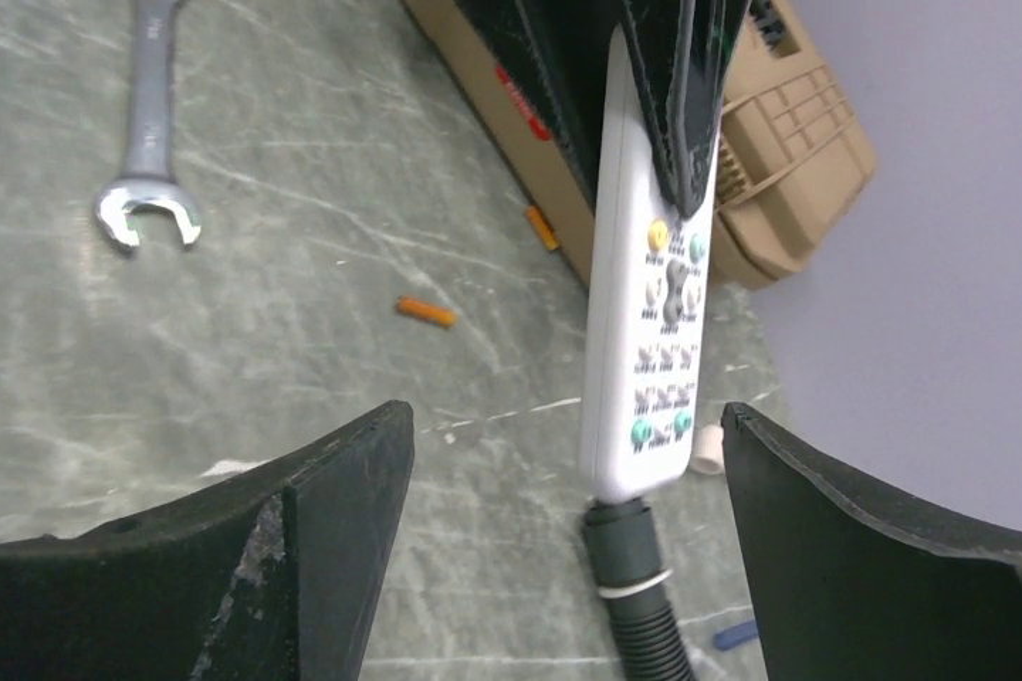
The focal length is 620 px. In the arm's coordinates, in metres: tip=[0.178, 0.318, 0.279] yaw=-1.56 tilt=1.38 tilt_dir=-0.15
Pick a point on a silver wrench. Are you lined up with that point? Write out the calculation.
Silver wrench: at (144, 187)
Spot straight below the gripper: (265, 538)
Gap right in the image ≈ -0.107 m
Gap up in the image ≈ 0.182 m
Image right, in the arm's axes = (cos(yaw), sin(yaw)) = (cos(-1.56), sin(-1.56)) = (0.011, -1.000)
Image up, in the arm's axes = (-sin(yaw), cos(yaw)) = (1.000, 0.011)
Move = gap right · image right + gap up · image up = -0.107 · (0.011, -1.000) + 0.182 · (1.000, 0.011) = (0.181, 0.109) m
New position = tip + move = (0.178, 0.318) + (0.181, 0.109) = (0.359, 0.427) m
Length of the move = √(0.181² + 0.109²) = 0.211 m
Lined up (within 0.02 m)? 0.211 ≥ 0.02, so no
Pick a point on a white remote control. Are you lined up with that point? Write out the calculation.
White remote control: at (649, 244)
Spot straight below the gripper: (265, 538)
Gap right in the image ≈ 0.014 m
Gap up in the image ≈ 0.046 m
Image right, in the arm's axes = (cos(yaw), sin(yaw)) = (cos(-1.56), sin(-1.56)) = (0.011, -1.000)
Image up, in the arm's axes = (-sin(yaw), cos(yaw)) = (1.000, 0.011)
Move = gap right · image right + gap up · image up = 0.014 · (0.011, -1.000) + 0.046 · (1.000, 0.011) = (0.046, -0.013) m
New position = tip + move = (0.178, 0.318) + (0.046, -0.013) = (0.224, 0.305) m
Length of the move = √(0.046² + (-0.013)²) = 0.048 m
Lined up (within 0.02 m)? 0.048 ≥ 0.02, so no
